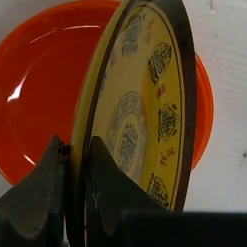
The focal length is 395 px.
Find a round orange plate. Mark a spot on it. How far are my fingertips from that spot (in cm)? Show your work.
Where the fingertips would meet: at (73, 144), depth ~ 14.9 cm
Round orange plate: at (30, 90), depth ~ 26.6 cm
Ahead = object depth - fingertip depth = 26.6 - 14.9 = 11.7 cm
Right of the fingertips ~ -3.1 cm
Down from the fingertips ~ -1.8 cm
Distance = sqrt(ahead**2 + right**2 + down**2) = sqrt(11.7**2 + (-3.1)**2 + (-1.8)**2) = 12.2 cm
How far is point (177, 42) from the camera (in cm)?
21.2
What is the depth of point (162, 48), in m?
0.20
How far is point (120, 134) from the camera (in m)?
0.18
